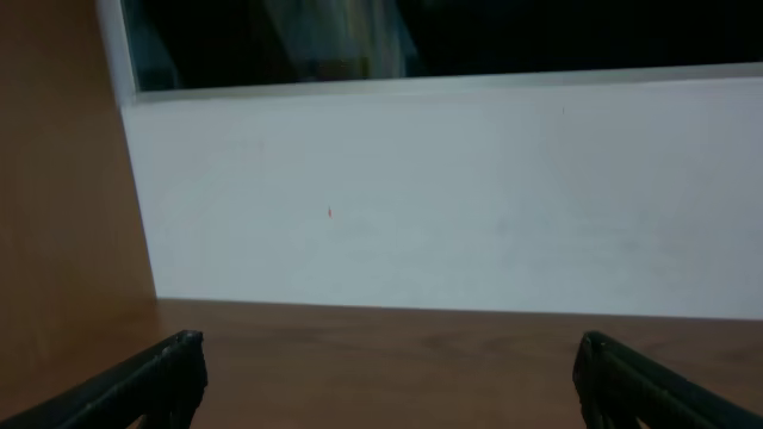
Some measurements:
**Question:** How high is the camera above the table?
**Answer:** The camera is at 317 millimeters.

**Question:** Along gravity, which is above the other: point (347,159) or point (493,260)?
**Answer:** It's point (347,159).

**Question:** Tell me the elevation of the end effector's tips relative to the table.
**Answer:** The tips are 261 millimeters up.

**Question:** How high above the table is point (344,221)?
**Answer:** It's 150 millimeters up.

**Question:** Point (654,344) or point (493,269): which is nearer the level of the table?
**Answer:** It's point (654,344).

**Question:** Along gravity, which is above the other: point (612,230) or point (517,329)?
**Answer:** Point (612,230) is higher.

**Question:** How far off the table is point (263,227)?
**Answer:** Its height is 138 millimeters.

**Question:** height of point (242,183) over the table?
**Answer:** Its height is 215 millimeters.

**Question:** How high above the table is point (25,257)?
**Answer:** Its height is 151 millimeters.

